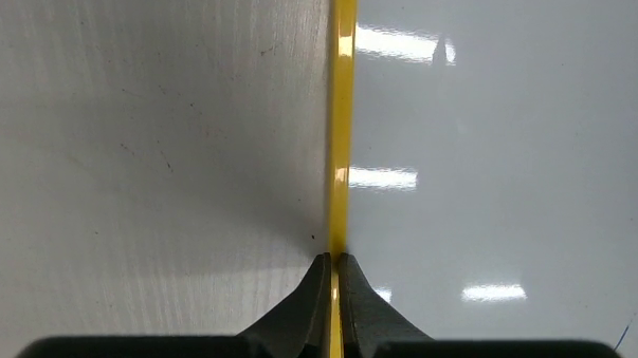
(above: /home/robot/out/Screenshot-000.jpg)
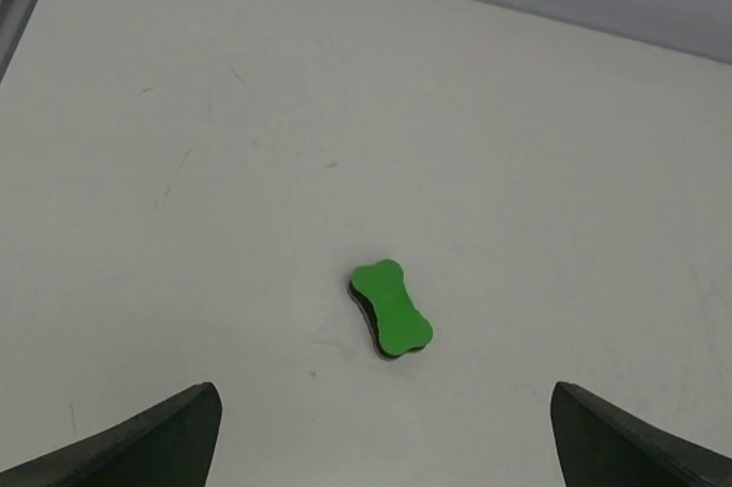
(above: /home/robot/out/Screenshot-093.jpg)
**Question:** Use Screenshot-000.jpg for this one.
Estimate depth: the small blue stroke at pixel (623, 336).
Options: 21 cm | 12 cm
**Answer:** 21 cm

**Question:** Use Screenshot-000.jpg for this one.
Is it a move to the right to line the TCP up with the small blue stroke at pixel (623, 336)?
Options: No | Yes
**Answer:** Yes

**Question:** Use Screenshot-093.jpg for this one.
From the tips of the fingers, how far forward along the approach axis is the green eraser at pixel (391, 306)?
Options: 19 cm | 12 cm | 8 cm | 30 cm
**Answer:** 19 cm

